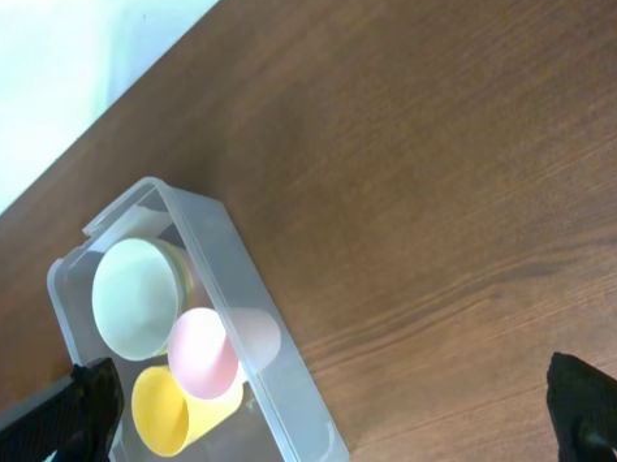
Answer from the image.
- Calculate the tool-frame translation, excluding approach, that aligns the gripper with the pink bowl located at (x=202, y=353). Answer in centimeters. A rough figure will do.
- You'd move 10 centimeters to the left and 17 centimeters down.
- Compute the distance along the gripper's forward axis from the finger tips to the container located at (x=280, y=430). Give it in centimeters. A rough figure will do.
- It's 15 centimeters.
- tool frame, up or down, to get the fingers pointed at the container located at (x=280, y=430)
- Move the gripper down.
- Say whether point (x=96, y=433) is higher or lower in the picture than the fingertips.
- In the picture, point (x=96, y=433) appears lower than the fingertips.
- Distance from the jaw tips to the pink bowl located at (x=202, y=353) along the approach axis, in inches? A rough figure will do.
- Around 8 inches forward.
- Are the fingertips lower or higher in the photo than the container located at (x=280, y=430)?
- The fingertips are higher in the photo.
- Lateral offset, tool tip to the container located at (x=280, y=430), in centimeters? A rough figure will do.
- 3 centimeters to the left.
